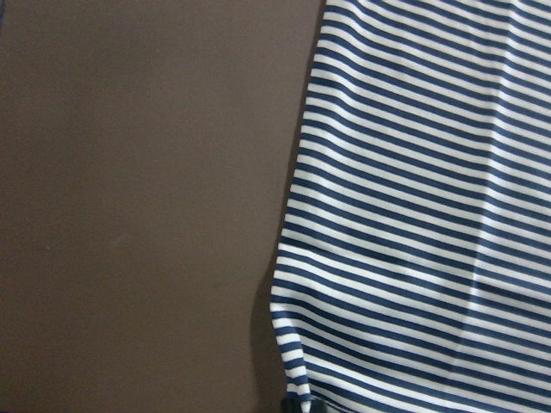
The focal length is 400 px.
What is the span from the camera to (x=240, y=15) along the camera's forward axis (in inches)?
6.88

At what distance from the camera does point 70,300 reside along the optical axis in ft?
0.534

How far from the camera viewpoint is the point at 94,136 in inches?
6.57

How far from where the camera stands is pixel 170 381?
164 millimetres

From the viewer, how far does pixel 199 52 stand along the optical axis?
0.172m

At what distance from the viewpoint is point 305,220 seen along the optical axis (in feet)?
0.562

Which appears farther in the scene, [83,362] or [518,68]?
[518,68]

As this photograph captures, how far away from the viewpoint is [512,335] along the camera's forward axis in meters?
0.178

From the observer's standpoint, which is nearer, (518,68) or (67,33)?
(67,33)

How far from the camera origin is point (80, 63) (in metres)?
0.168

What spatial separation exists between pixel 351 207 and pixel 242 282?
0.057 metres

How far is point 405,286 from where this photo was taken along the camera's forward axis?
17.4 centimetres

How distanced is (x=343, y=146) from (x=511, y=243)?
8.8 centimetres

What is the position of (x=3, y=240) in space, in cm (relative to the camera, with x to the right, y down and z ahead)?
(-11.0, 1.3, 16.2)

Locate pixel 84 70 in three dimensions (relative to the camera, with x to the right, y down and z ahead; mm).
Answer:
(-80, -58, 168)

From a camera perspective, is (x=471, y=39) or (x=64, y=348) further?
(x=471, y=39)

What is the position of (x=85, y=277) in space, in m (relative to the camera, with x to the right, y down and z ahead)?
(-0.078, 0.028, 0.164)

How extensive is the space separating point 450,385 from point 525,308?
0.049 metres

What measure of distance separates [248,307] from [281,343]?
2.0 cm

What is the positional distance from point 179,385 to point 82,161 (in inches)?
3.98

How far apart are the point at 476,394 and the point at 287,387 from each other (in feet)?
0.282
